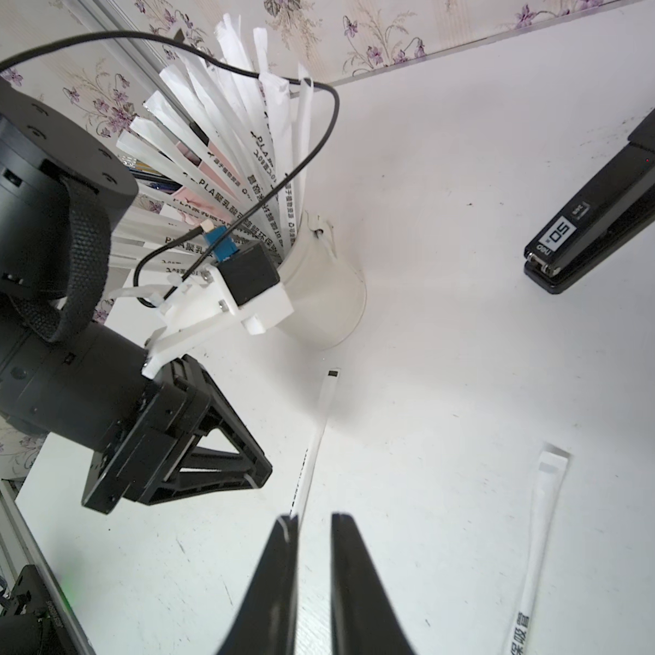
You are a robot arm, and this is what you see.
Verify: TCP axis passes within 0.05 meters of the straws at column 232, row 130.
No
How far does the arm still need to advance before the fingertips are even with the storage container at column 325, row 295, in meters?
0.215 meters
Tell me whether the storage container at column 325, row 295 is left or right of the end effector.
Right
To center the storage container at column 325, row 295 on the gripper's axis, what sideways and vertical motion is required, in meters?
Right by 0.013 meters and down by 0.026 meters
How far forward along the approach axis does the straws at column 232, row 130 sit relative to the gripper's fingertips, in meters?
0.241 meters
